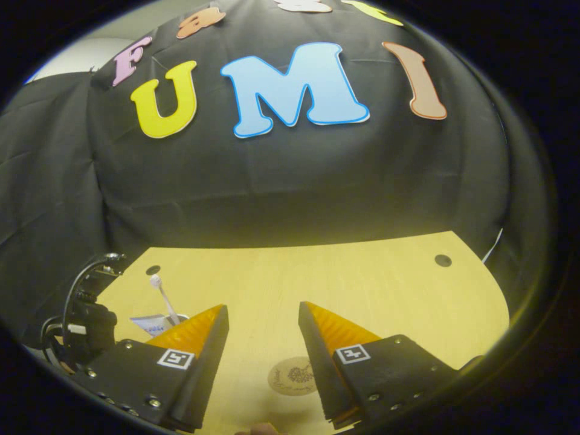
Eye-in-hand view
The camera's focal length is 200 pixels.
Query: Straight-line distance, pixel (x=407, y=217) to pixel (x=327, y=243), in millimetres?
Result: I'd say 287 mm.
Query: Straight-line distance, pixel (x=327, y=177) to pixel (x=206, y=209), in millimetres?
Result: I'd say 439 mm.
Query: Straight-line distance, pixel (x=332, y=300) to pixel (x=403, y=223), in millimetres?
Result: I'd say 373 mm.
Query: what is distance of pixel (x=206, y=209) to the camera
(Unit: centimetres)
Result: Its depth is about 66 cm.
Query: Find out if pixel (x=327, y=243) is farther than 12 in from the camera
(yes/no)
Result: yes
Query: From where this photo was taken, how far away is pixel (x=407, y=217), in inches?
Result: The camera is 22 in from pixel (x=407, y=217).
